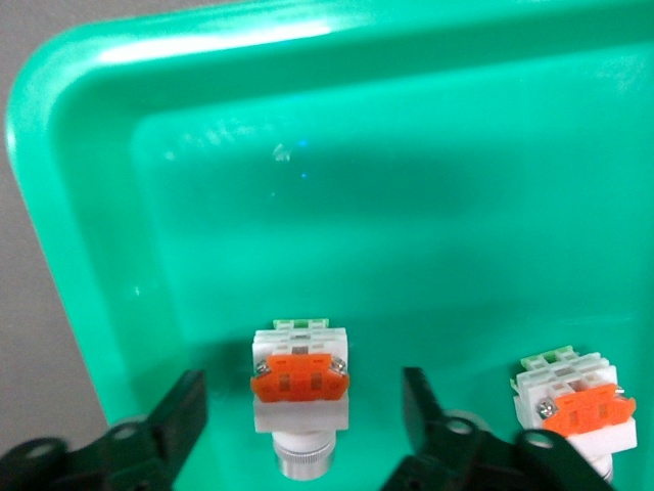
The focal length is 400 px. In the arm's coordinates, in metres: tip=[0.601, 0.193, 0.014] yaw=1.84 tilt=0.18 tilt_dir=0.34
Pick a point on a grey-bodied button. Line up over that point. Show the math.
Grey-bodied button: at (300, 395)
Going straight down, the gripper lands at: (305, 399)
Offset right in the picture: about 0.000 m
Offset up in the picture: about 0.010 m
Picture right, in the arm's axes = (cos(yaw), sin(yaw)) = (cos(1.84), sin(1.84)) = (-0.266, 0.964)
Picture up, in the arm's axes = (-sin(yaw), cos(yaw)) = (-0.964, -0.266)
Move = offset right * picture right + offset up * picture up = 0.000 * (-0.266, 0.964) + 0.010 * (-0.964, -0.266) = (-0.010, -0.003) m
Target = tip + move = (0.601, 0.193) + (-0.010, -0.003) = (0.591, 0.190) m
Distance to move = sqrt((-0.010)^2 + (-0.003)^2) = 0.010 m
Lined up before moving (within 0.02 m)? 0.010 < 0.02, so yes
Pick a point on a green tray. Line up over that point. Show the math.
Green tray: at (307, 184)
Going straight down, the gripper lands at: (305, 399)
Offset right in the picture: about 0.004 m
Offset up in the picture: about 0.087 m
Picture right, in the arm's axes = (cos(yaw), sin(yaw)) = (cos(1.84), sin(1.84)) = (-0.266, 0.964)
Picture up, in the arm's axes = (-sin(yaw), cos(yaw)) = (-0.964, -0.266)
Move = offset right * picture right + offset up * picture up = 0.004 * (-0.266, 0.964) + 0.087 * (-0.964, -0.266) = (-0.085, -0.019) m
Target = tip + move = (0.601, 0.193) + (-0.085, -0.019) = (0.516, 0.174) m
Distance to move = sqrt((-0.085)^2 + (-0.019)^2) = 0.087 m
Lined up before moving (within 0.02 m)? 0.087 >= 0.02, so no
